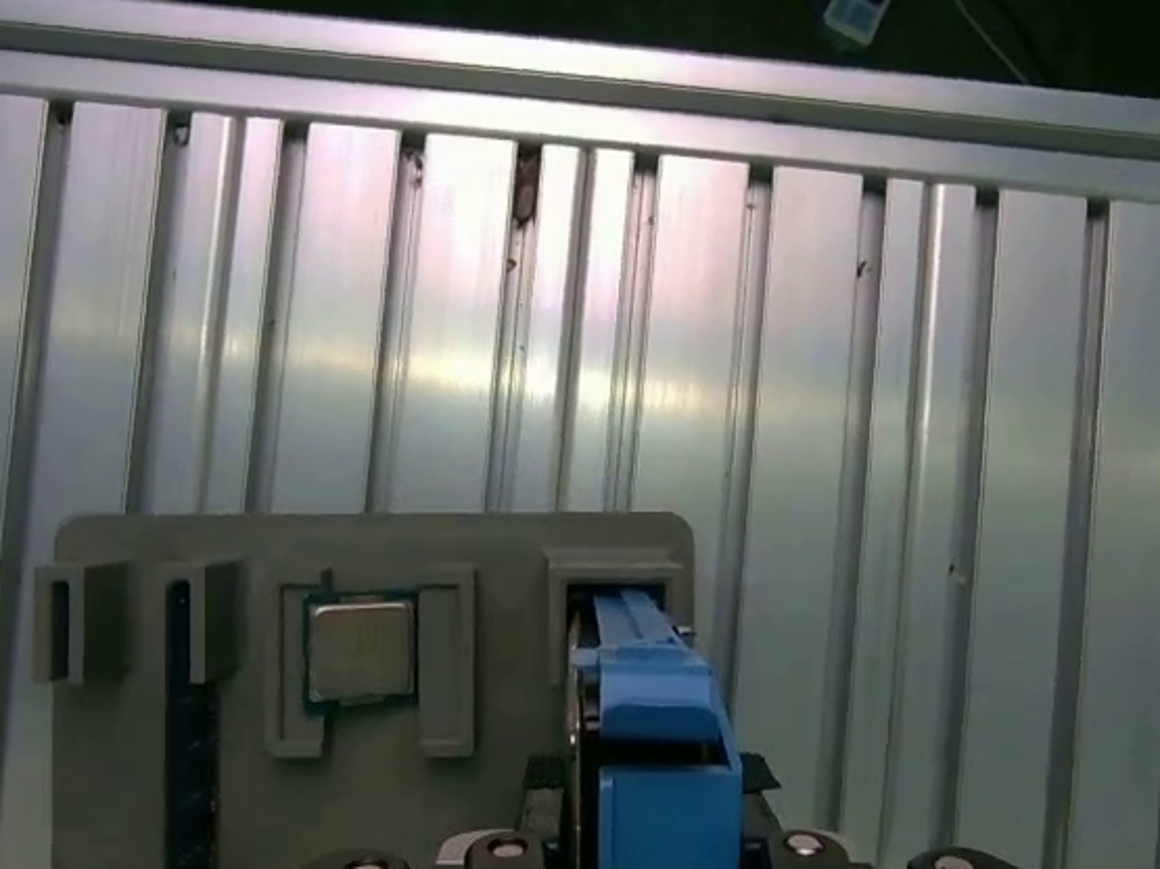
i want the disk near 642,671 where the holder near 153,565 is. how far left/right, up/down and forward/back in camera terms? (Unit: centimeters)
14.8 left, 0.2 up, 13.3 forward
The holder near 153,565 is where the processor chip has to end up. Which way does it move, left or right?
left
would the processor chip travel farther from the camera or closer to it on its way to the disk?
closer
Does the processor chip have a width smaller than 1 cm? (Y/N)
N
